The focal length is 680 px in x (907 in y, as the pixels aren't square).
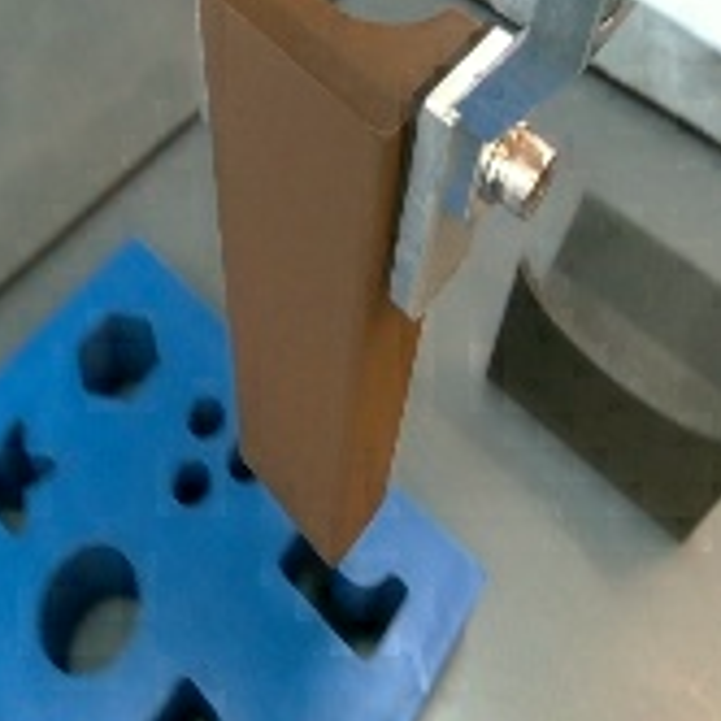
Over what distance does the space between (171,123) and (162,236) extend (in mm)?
78

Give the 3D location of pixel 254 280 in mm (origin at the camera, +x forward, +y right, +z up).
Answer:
(163, -26, 15)

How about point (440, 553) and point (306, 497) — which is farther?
point (440, 553)

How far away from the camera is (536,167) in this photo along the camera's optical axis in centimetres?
11.2

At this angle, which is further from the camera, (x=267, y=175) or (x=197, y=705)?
(x=197, y=705)

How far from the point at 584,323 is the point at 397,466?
0.139 m

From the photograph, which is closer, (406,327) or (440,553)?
(406,327)

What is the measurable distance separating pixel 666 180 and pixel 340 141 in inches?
17.15

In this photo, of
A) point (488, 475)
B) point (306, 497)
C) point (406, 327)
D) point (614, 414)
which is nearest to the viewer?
point (406, 327)

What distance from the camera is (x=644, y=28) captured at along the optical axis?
506 mm

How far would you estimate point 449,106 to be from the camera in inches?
4.29

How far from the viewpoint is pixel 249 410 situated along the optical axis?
0.682ft

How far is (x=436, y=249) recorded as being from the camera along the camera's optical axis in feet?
0.416

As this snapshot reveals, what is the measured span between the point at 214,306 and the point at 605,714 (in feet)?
0.858

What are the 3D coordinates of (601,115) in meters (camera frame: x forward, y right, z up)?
(0.517, 0.177, 0.137)

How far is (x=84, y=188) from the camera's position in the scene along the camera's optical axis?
0.435 meters

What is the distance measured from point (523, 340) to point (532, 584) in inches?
3.65

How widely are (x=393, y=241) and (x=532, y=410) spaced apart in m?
0.279

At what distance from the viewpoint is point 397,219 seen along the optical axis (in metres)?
0.127

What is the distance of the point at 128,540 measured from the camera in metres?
0.291

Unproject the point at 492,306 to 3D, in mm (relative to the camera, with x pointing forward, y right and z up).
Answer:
(429, 80, 26)

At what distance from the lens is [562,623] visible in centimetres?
34.6

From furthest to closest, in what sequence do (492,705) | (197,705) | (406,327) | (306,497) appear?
(492,705) → (197,705) → (306,497) → (406,327)
